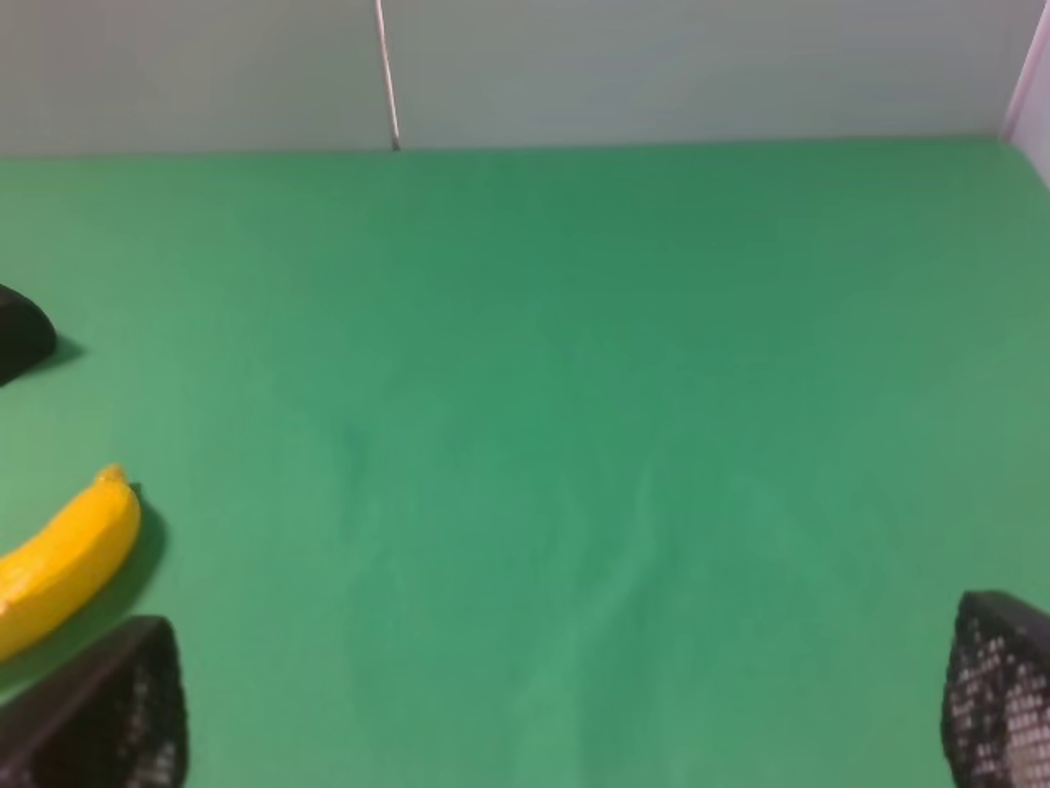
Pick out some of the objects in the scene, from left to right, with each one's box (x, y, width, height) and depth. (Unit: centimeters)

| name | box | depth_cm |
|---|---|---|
| yellow banana | [0, 466, 141, 196] | 41.3 |
| black object | [0, 286, 57, 100] | 53.5 |

